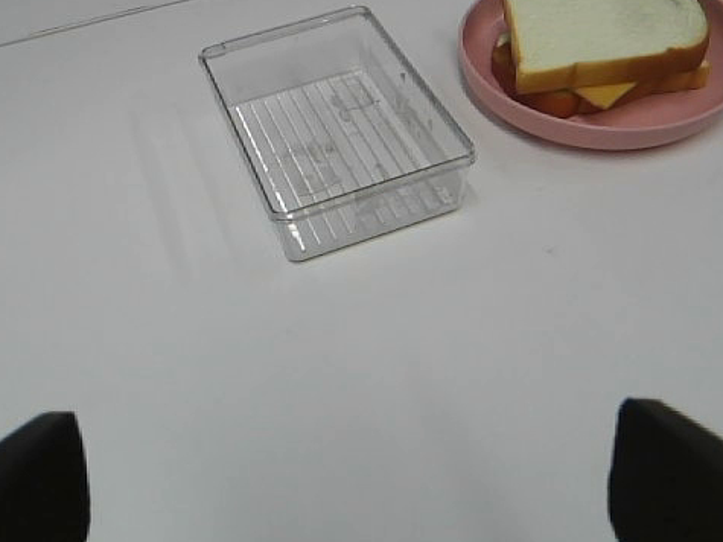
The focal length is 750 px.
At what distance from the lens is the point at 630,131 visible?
0.498 metres

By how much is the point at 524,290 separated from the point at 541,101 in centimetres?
15.7

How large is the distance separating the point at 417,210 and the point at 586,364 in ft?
0.460

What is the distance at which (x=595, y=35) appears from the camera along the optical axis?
525 millimetres

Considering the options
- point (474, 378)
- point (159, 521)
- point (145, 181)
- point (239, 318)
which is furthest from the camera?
point (145, 181)

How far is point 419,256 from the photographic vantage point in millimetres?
471

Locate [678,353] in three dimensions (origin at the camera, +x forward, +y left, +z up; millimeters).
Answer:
(417, -173, -45)

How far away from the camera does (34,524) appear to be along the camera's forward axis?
10.1 centimetres

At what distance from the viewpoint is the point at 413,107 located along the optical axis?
20.80 inches

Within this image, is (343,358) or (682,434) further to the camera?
(343,358)

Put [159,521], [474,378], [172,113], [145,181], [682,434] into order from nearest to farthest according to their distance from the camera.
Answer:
[682,434] < [159,521] < [474,378] < [145,181] < [172,113]

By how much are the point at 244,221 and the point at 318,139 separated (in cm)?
9.3

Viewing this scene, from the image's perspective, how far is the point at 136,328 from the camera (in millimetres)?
444

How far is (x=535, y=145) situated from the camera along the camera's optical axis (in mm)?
532

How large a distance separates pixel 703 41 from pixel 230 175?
338 mm

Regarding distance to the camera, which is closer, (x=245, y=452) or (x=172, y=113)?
(x=245, y=452)

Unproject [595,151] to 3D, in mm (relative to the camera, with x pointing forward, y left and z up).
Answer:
(524, -162, 83)

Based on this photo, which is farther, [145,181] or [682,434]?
[145,181]

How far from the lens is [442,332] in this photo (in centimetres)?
43.3

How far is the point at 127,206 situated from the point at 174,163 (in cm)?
4.9

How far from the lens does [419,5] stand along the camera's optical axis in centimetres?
65.4

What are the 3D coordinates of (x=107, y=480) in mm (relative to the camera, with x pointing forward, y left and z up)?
(383, 129, -106)

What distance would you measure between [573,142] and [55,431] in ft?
1.513
